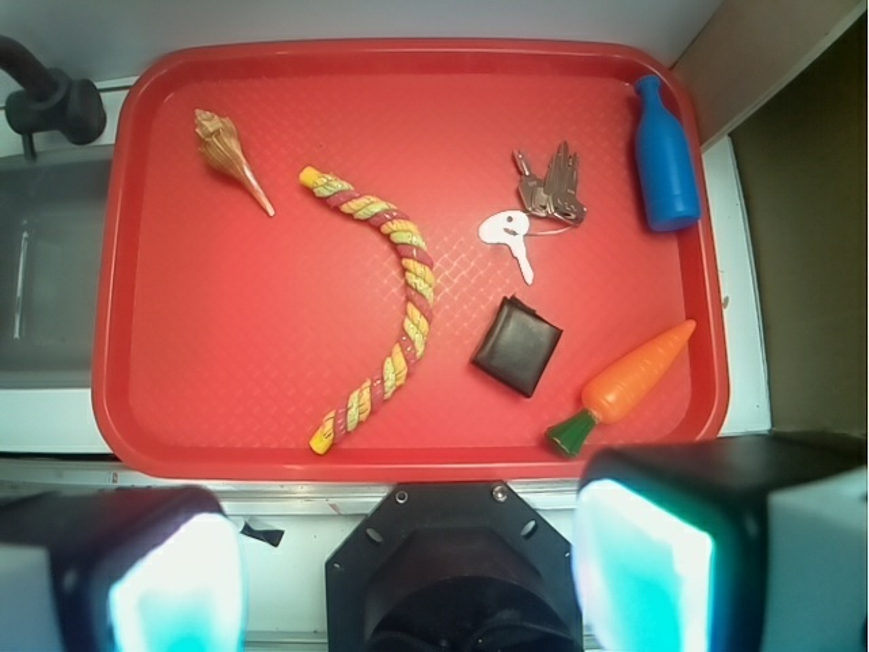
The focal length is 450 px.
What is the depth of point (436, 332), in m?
0.30
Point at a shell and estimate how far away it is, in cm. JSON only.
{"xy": [231, 160], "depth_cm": 29.7}
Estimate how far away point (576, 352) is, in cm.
30.5
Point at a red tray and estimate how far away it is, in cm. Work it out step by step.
Location: (163, 448)
Endpoints: (102, 261), (714, 261)
Size in pixels = 714 − 102 = 612 px
Real size ≈ 41.7 cm
Distance from the camera = focal length × real size ÷ size in pixels = 450 × 41.7 ÷ 612 = 30.7 cm
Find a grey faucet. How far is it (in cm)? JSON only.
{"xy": [49, 97], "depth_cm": 28.9}
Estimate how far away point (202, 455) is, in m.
0.29
